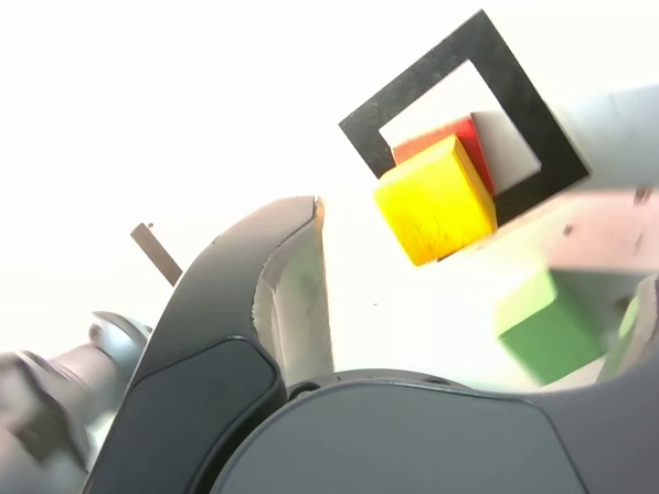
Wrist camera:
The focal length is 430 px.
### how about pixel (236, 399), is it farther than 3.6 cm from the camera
Yes.

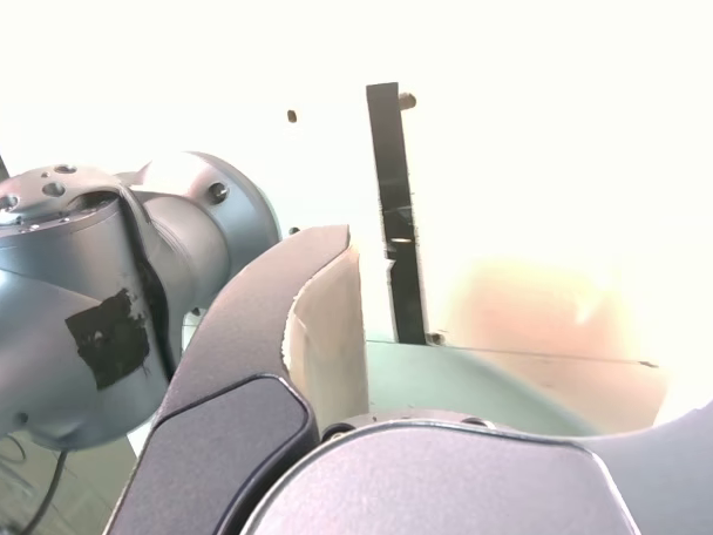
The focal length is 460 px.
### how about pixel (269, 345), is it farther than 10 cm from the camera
No.

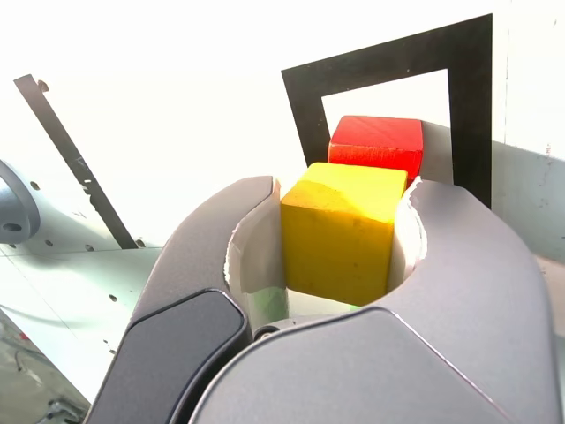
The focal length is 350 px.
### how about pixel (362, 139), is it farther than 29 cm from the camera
No.

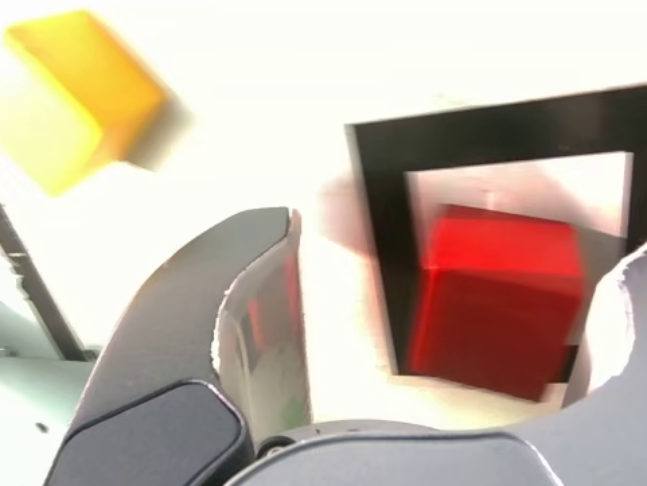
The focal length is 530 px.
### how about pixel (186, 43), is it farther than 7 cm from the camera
Yes.

